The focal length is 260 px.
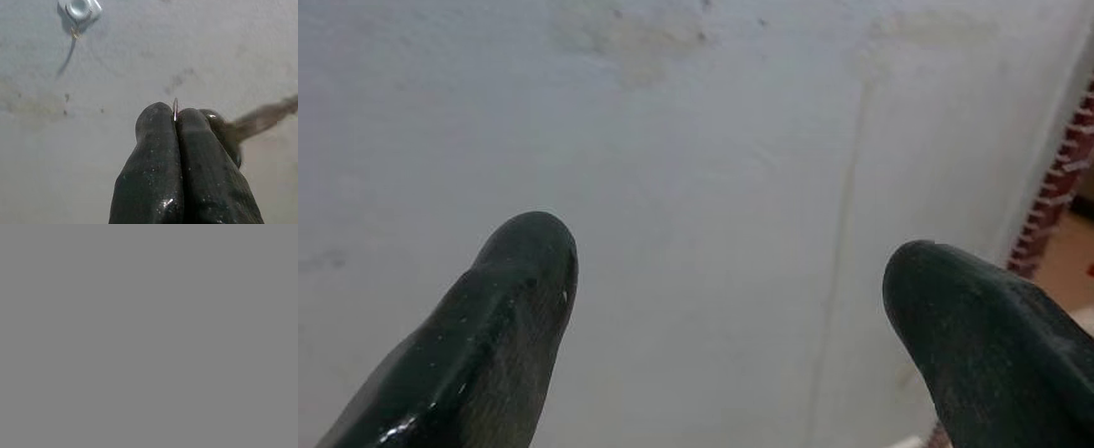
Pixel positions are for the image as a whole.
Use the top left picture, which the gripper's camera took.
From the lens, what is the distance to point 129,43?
0.337 meters

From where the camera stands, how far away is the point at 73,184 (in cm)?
42.4

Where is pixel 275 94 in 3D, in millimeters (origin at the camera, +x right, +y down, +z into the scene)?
(171, -24, 345)

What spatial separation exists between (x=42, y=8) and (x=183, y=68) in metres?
0.194

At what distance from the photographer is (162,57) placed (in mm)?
341

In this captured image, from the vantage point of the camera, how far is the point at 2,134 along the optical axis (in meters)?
0.400

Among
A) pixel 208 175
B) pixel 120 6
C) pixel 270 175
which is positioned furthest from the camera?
pixel 270 175

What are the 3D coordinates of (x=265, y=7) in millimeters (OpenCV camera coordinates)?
(140, -126, 308)

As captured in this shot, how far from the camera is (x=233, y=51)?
330mm

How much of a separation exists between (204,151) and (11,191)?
18.06 inches

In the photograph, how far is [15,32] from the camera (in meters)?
0.342

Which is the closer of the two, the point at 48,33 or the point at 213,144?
the point at 213,144

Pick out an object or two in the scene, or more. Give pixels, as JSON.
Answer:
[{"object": "keys", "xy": [250, 121]}]

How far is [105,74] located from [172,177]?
307 millimetres

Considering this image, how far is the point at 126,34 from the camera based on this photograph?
333 mm

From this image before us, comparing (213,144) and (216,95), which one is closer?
(213,144)

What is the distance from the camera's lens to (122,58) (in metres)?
0.345

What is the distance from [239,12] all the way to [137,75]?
0.491 ft
